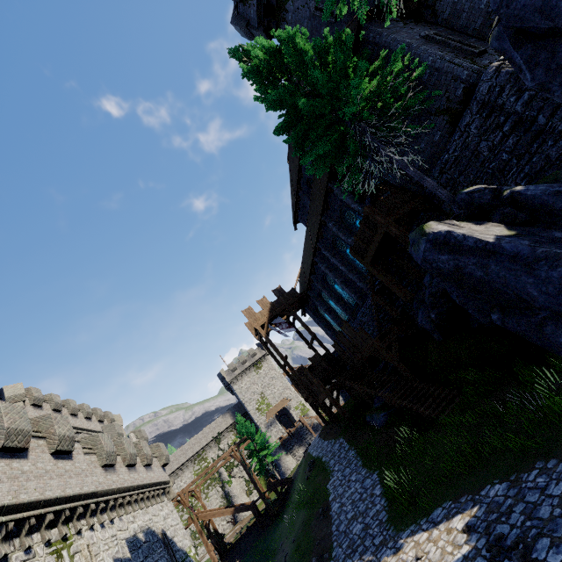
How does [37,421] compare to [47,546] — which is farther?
[37,421]

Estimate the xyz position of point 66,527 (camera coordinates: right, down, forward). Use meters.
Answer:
(-8.76, 10.05, 11.46)

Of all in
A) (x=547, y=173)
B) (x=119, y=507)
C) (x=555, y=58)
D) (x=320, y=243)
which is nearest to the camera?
(x=555, y=58)

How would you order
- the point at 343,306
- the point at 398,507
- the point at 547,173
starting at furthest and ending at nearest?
the point at 343,306, the point at 398,507, the point at 547,173

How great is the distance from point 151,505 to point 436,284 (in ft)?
76.9

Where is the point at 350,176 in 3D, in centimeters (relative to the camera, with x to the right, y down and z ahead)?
(296, -442, 1193)

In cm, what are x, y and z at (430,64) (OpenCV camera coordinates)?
(579, -838, 1088)

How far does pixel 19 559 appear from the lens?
9164 millimetres

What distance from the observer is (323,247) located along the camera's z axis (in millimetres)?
23281

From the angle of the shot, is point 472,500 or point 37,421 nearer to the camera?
point 472,500

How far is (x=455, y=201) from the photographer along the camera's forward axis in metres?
9.77

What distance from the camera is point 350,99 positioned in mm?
10188

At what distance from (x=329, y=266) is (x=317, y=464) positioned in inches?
594

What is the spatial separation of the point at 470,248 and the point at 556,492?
568cm

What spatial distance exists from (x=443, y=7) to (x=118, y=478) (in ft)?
95.4

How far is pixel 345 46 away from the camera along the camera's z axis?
991 centimetres

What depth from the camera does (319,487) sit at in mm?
16672

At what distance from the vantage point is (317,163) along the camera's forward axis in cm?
1220

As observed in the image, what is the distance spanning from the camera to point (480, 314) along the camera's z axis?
509 inches

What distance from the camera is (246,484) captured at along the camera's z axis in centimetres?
5094

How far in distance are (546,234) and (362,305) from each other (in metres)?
16.0

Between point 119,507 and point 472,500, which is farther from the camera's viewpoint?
point 119,507

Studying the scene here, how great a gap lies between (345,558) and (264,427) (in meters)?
47.5
